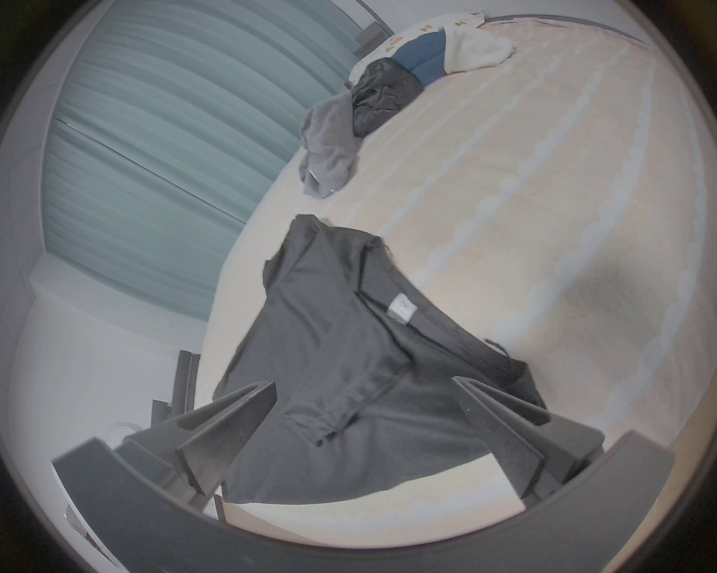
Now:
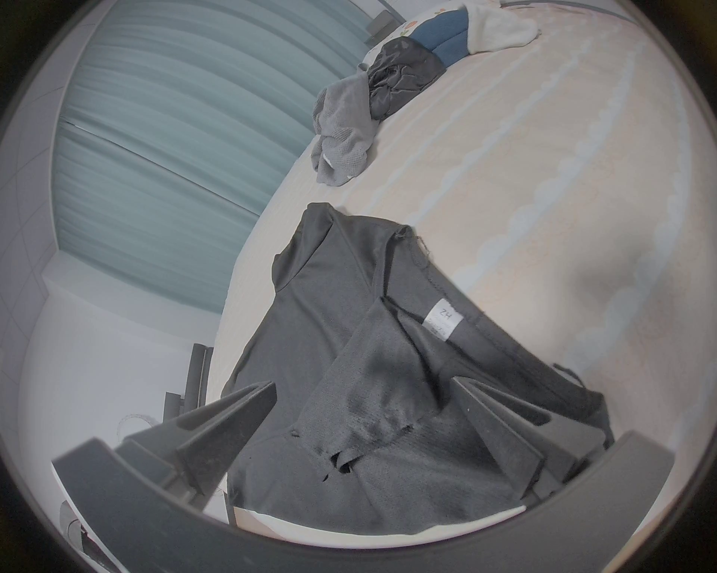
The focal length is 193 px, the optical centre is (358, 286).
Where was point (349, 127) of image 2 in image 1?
[333, 146]
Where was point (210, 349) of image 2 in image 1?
[196, 356]
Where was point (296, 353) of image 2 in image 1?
[286, 346]
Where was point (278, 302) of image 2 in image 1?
[268, 304]
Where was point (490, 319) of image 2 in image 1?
[436, 307]
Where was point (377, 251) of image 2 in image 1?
[353, 257]
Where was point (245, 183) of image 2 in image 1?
[233, 189]
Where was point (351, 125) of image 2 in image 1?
[335, 144]
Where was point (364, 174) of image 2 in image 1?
[345, 189]
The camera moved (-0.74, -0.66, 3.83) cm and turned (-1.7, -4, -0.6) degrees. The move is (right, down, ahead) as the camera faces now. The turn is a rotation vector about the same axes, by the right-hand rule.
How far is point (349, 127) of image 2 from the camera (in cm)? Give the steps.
In image 1: (333, 146)
Lens distortion: too large to triangulate
Estimated depth ~ 25.1 cm
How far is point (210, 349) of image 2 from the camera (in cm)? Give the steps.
In image 1: (196, 356)
Lens distortion: too large to triangulate
Estimated depth ~ 189.5 cm
